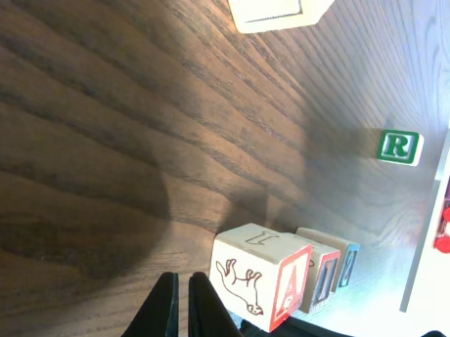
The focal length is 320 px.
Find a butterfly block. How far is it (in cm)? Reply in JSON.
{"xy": [260, 255], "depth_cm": 11.8}
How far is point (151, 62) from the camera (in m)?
0.092
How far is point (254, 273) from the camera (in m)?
0.119
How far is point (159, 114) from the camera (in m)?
0.098
